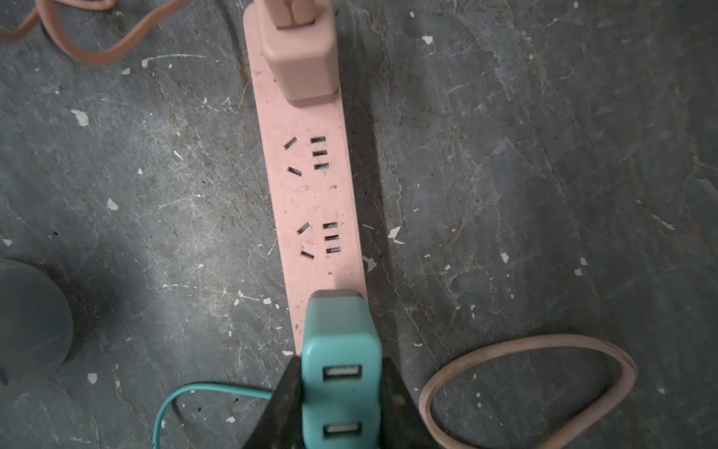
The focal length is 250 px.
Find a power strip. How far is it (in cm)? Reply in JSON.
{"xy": [305, 145], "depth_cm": 12.6}
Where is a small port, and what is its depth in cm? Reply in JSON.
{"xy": [350, 371], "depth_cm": 7.9}
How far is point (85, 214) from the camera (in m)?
0.16
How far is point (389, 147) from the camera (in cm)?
15.8
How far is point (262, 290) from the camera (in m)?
0.17
